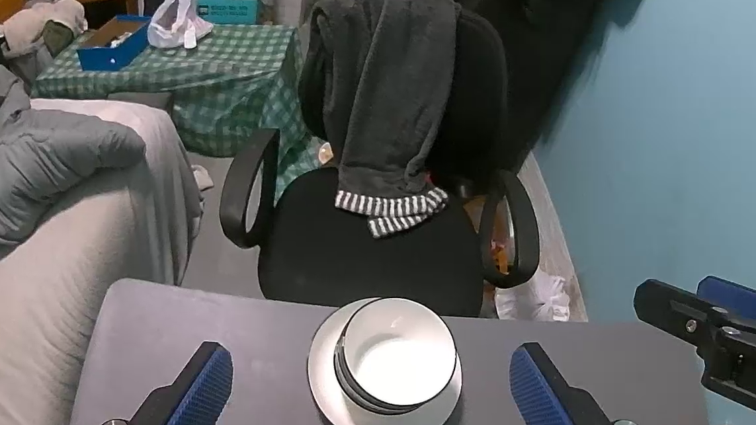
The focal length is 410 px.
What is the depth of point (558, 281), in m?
0.948
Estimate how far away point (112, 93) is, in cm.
126.4
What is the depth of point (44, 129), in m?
0.694
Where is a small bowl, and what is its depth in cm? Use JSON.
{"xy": [395, 349], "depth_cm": 36.7}
